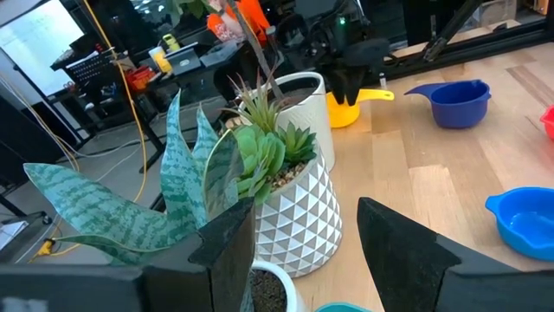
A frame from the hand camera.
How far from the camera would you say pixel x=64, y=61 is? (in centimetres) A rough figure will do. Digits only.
227
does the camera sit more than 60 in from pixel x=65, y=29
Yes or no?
Yes.
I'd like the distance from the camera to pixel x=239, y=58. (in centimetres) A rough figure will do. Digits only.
220
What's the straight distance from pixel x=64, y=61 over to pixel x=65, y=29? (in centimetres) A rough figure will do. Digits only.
165
